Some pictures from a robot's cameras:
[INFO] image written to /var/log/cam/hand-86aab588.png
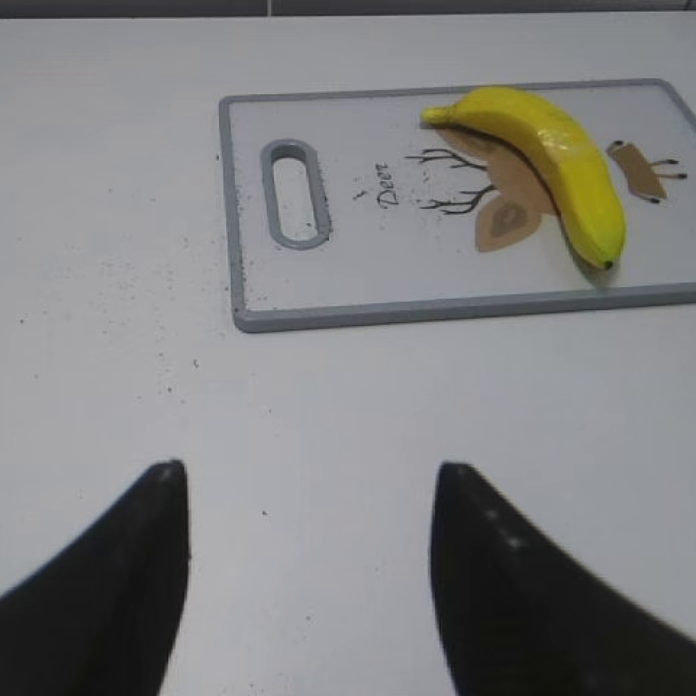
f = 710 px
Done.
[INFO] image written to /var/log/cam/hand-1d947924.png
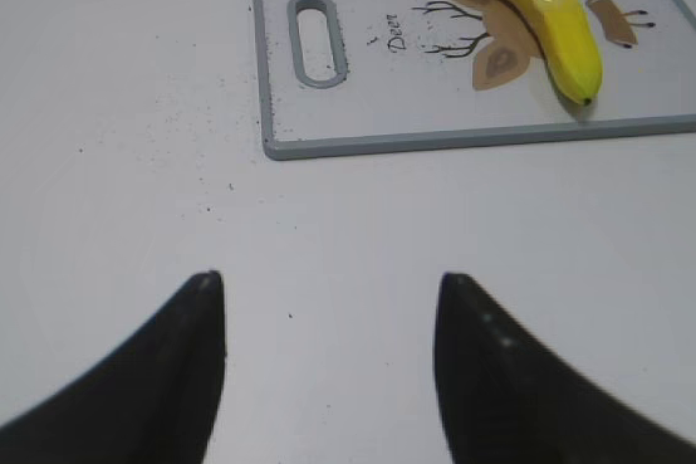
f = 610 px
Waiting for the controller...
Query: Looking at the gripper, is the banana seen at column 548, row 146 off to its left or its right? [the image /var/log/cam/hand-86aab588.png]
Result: right
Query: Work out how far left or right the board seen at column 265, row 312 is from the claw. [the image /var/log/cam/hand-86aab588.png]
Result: left by 23 mm
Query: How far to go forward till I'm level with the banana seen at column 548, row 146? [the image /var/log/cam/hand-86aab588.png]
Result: 374 mm
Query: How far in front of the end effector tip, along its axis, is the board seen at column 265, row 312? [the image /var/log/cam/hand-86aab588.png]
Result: 298 mm
